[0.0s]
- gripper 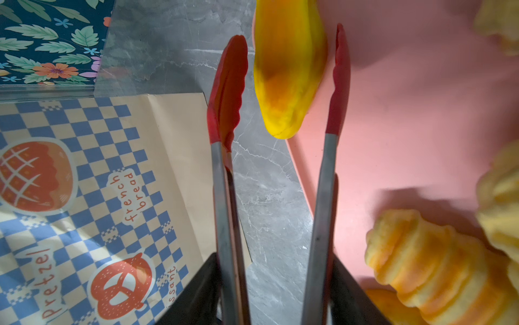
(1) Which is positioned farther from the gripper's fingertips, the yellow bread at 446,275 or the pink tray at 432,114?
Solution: pink tray
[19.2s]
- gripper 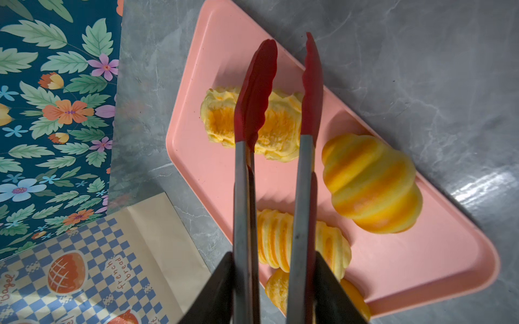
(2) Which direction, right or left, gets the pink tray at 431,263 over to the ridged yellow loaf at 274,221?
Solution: left
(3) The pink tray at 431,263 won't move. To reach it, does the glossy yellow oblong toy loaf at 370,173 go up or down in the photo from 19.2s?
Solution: down
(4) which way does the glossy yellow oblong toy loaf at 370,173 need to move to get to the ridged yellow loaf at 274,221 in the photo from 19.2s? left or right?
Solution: left
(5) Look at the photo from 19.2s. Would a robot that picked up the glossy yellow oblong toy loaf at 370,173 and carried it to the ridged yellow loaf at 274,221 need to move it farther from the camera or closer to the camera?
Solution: farther
